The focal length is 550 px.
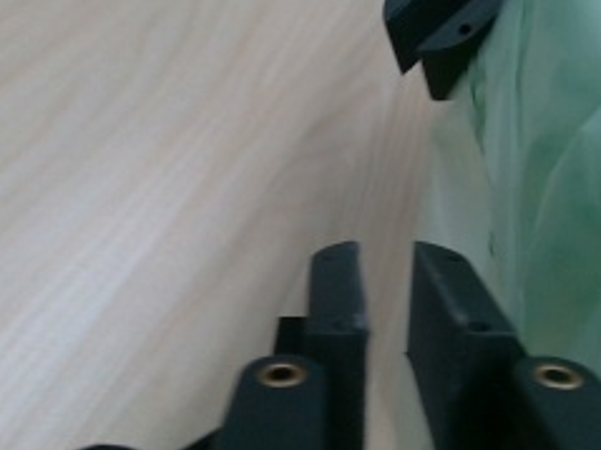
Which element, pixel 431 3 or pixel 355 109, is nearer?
pixel 431 3

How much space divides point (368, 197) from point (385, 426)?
0.115 metres

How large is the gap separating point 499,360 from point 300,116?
0.242 meters

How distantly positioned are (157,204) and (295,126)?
89 millimetres

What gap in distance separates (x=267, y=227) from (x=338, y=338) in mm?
172

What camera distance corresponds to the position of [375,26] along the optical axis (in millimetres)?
373

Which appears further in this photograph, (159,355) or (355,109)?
(355,109)

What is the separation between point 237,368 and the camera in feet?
0.667

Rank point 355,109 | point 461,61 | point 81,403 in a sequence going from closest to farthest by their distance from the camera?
point 461,61, point 81,403, point 355,109

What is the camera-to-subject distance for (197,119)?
288 millimetres

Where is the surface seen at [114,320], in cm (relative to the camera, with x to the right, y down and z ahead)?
(-7.0, 3.6, 20.9)

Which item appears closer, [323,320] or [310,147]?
[323,320]

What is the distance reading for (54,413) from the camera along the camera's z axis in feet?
0.604

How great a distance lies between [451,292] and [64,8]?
325 mm

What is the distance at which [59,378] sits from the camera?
19.2 centimetres

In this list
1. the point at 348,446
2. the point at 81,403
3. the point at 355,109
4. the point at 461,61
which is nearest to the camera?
the point at 348,446

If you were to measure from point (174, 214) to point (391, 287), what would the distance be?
0.330 ft

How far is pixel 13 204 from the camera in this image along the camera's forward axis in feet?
0.777

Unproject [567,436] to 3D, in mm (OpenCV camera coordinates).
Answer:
(29, 23, 57)

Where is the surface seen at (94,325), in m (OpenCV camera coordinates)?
(-0.076, 0.038, 0.207)

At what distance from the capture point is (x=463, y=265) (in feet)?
0.320

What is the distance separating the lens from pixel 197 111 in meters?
0.292

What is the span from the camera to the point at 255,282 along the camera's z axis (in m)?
0.228
